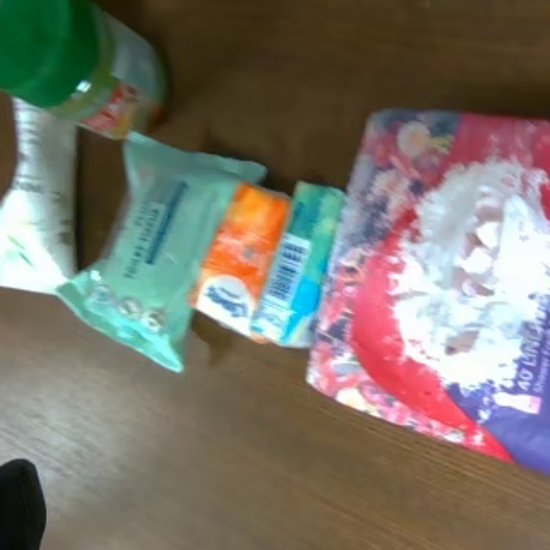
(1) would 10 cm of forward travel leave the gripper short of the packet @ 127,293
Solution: yes
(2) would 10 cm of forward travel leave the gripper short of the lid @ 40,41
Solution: yes
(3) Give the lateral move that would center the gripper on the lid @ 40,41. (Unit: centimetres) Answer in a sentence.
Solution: Seen from the wrist camera, the lid @ 40,41 is offset from the fingertips by 14 cm left.
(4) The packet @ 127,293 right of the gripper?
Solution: no
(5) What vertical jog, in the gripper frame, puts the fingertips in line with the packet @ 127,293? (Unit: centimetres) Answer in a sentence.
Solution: The TCP, moving up or down in the gripper's own frame to center on the packet @ 127,293, needs to go 5 cm down.
